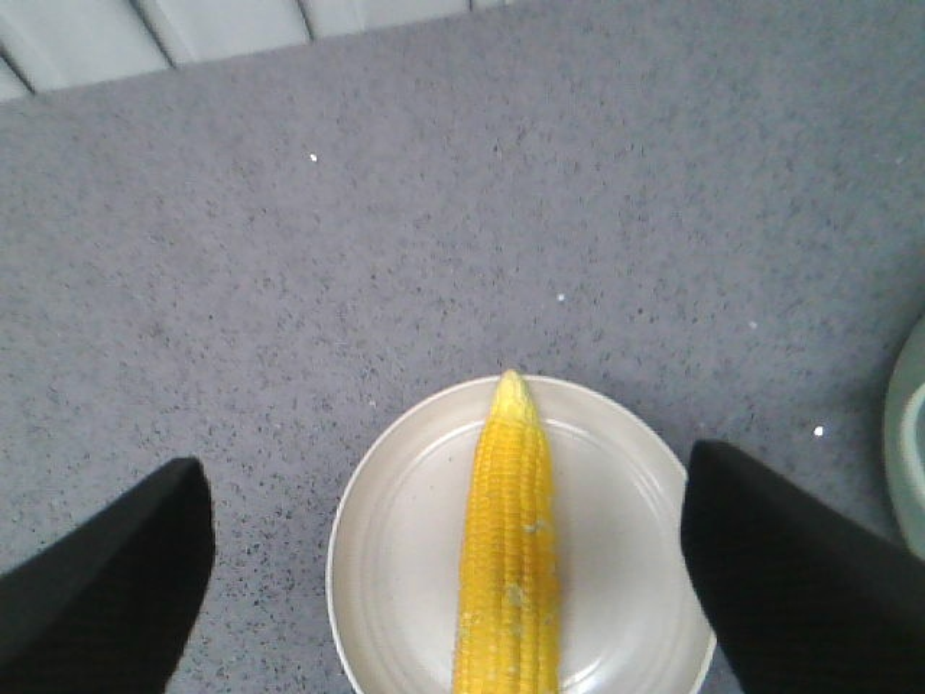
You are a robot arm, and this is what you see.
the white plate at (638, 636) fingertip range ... 27.7 centimeters
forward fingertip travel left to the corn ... 15.7 centimeters
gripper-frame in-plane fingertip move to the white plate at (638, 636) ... 9.6 centimeters right; 20.0 centimeters down
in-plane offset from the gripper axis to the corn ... 3.1 centimeters right; 16.1 centimeters down
